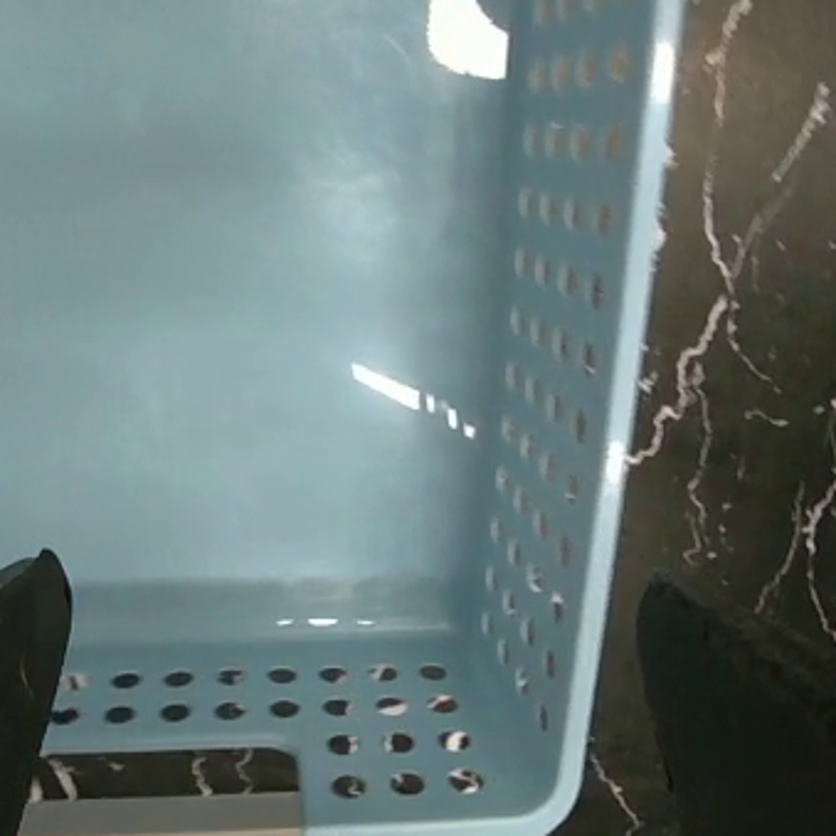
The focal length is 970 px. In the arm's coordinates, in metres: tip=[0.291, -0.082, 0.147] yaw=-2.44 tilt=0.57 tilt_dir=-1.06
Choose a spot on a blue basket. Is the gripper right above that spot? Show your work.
Blue basket: at (166, 225)
Where the gripper would land: (300, 390)
Gap right in the picture ≈ -0.034 m
Gap up in the picture ≈ 0.046 m
Picture right, in the arm's axes = (cos(yaw), sin(yaw)) = (cos(-2.44), sin(-2.44)) = (-0.764, -0.645)
Picture up, in the arm's axes = (-sin(yaw), cos(yaw)) = (0.645, -0.764)
Move = gap right × picture right + gap up × picture up = -0.034 × (-0.764, -0.645) + 0.046 × (0.645, -0.764) = (0.056, -0.013) m
New position = tip + move = (0.291, -0.082) + (0.056, -0.013) = (0.347, -0.095) m
Distance to move = √(0.056² + (-0.013)²) = 0.057 m
Lined up (within 0.02 m)? 0.057 ≥ 0.02, so no
